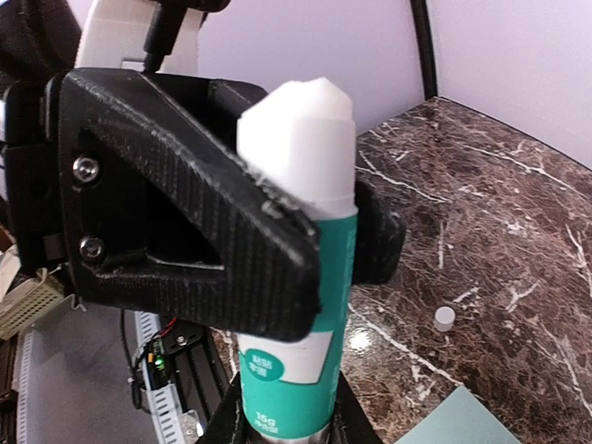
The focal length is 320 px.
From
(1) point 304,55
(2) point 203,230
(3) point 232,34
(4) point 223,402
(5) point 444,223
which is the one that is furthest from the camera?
(1) point 304,55

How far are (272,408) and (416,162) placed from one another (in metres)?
0.576

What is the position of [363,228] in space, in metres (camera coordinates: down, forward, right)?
(0.001, 0.066, 0.016)

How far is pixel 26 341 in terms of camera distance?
542mm

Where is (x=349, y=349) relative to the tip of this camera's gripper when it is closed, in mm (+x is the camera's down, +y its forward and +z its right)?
(103, 269, 75)

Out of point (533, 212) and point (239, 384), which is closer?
point (239, 384)

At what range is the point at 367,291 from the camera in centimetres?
41.0

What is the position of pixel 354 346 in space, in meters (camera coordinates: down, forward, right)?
(0.151, 0.363, 0.082)

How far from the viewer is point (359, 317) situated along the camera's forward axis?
38.8 centimetres

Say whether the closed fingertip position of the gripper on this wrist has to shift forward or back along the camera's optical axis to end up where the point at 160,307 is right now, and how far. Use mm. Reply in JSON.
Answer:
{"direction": "back", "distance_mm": 31}

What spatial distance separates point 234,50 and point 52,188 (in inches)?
20.69

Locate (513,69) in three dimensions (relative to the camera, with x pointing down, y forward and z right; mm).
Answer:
(-313, 483, 465)

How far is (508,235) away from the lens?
387 millimetres

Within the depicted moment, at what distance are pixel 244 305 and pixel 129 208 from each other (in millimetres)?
45

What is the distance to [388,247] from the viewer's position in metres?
0.065

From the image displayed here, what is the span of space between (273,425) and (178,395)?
15.50 inches

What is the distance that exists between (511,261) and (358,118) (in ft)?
1.563

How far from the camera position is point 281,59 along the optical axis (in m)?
0.556

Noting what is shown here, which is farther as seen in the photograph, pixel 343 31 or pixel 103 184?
pixel 343 31

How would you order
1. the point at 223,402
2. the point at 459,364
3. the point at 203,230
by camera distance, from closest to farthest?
the point at 203,230 < the point at 223,402 < the point at 459,364

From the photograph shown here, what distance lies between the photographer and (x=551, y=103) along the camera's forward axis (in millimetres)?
438

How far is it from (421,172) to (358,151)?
5.95 inches

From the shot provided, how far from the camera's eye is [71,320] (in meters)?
0.547

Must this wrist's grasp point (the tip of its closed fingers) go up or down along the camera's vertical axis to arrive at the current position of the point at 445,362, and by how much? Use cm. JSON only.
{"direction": "down", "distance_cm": 10.8}

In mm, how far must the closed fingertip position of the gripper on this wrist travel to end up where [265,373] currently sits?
41

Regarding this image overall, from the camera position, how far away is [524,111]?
1.677ft
